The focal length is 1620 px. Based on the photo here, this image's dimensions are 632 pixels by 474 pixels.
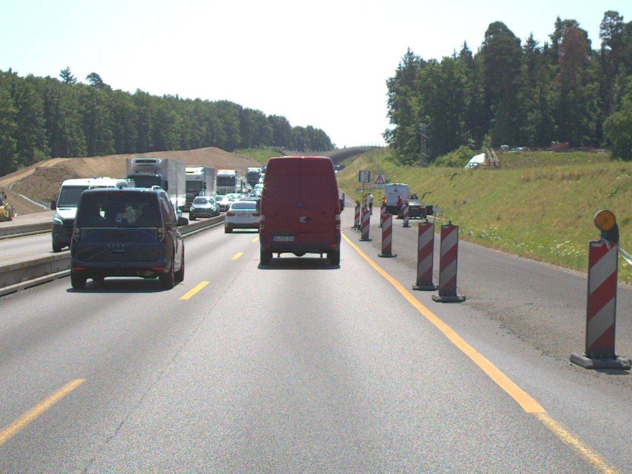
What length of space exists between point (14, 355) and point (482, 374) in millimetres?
4823

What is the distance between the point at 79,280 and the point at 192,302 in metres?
3.52

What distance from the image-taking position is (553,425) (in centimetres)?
1128

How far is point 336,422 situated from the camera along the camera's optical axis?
1163cm

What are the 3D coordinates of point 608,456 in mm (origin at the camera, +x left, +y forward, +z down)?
(-1799, 9952, 1343)

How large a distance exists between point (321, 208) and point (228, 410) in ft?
84.1

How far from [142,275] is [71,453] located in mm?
17798

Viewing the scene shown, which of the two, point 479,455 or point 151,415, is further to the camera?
point 151,415

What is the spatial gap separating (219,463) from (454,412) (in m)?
3.09

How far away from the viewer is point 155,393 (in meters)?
13.3

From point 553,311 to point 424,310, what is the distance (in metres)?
1.90

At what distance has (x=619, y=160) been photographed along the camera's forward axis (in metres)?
77.0

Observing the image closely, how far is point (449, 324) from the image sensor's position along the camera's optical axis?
2050cm

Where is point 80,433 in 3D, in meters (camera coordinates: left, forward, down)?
(1.59, 10.97, 1.33)

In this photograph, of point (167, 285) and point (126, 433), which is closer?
point (126, 433)

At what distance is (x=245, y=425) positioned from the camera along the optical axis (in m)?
11.3

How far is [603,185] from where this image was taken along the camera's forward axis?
228 feet

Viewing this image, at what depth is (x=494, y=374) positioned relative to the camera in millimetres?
14806

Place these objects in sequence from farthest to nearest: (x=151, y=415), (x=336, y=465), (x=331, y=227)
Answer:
(x=331, y=227) > (x=151, y=415) > (x=336, y=465)

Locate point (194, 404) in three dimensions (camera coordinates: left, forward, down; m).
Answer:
(0.94, 12.49, 1.28)

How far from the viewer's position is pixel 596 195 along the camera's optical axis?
6865 centimetres

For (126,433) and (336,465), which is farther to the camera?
(126,433)

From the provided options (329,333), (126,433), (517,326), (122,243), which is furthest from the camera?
(122,243)
